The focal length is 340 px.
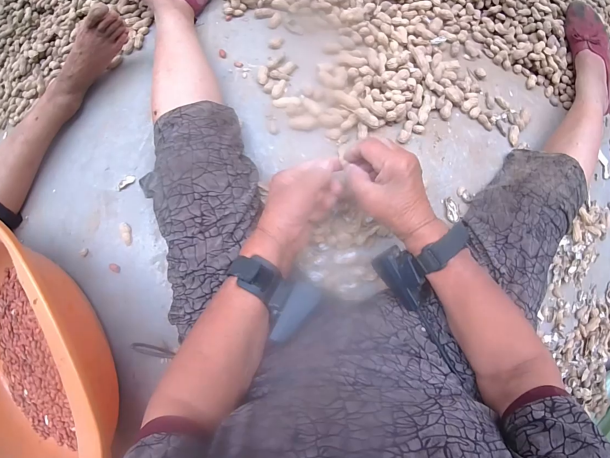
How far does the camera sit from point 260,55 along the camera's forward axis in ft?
1.645

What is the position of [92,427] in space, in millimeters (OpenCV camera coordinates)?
(-230, 198, 258)

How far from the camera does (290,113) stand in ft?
1.592

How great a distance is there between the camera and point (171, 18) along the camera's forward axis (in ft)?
1.426

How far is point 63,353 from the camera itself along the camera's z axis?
26.6 cm

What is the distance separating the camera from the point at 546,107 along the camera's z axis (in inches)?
19.07

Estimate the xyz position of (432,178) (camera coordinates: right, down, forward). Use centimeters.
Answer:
(18.7, -7.9, 47.5)

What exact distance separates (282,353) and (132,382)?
310 millimetres

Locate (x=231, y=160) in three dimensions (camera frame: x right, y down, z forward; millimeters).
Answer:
(-87, -82, 391)

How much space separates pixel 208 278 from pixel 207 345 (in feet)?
0.274

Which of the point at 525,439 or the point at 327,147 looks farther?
the point at 327,147

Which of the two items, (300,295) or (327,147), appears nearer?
(300,295)

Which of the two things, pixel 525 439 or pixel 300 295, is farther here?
pixel 300 295

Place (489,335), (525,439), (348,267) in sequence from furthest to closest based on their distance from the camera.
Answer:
(348,267)
(489,335)
(525,439)

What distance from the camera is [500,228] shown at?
361mm

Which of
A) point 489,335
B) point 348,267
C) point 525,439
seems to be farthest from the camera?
point 348,267

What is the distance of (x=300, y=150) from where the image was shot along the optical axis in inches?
18.91

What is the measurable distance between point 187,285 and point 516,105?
589mm

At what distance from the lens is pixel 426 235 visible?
1.085ft

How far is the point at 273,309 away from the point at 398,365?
0.136 meters

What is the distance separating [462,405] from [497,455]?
6.1cm

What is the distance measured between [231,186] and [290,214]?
8.5 cm

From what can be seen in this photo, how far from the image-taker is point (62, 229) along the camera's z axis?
481 mm
